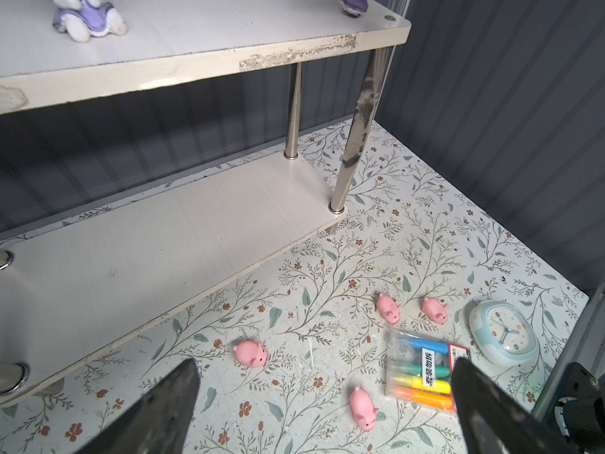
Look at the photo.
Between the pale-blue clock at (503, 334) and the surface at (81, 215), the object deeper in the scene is the surface at (81, 215).
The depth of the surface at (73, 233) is 40.7 centimeters.
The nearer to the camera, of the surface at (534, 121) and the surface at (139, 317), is the surface at (139, 317).
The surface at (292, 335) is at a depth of 41.1 centimeters.
